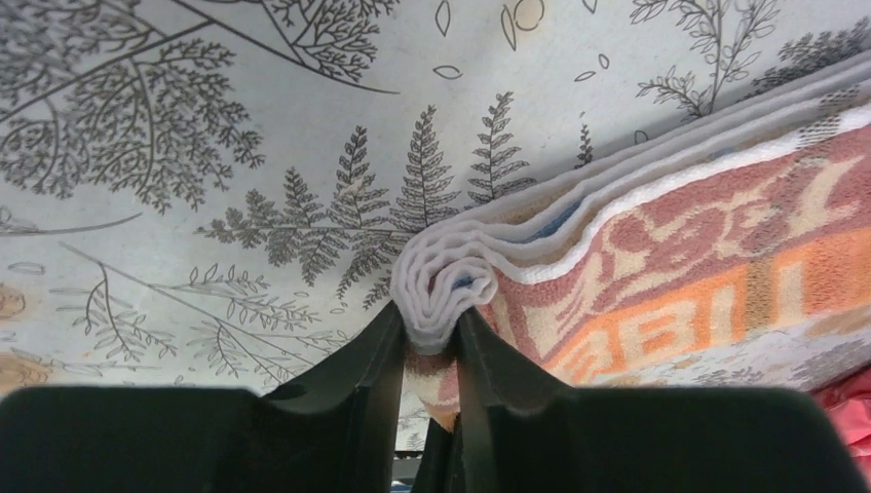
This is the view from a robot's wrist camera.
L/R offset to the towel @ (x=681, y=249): Right 89 mm.
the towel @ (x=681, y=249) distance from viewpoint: 155 mm.
